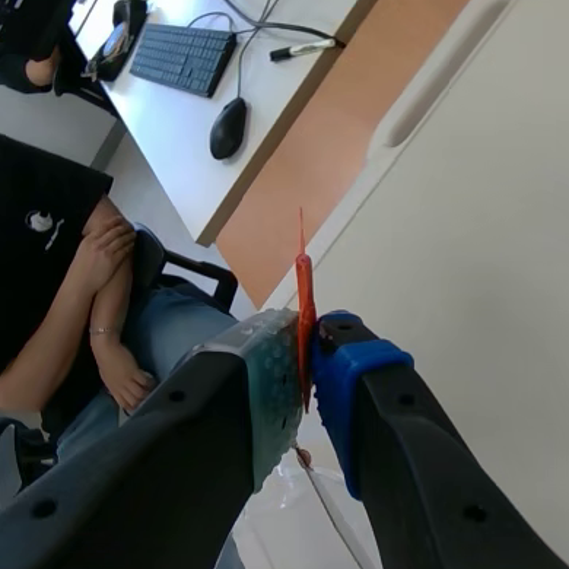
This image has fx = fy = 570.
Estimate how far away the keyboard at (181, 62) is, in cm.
108.4
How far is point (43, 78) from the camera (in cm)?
206.3
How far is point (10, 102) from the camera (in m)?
2.742
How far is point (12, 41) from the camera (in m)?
1.041
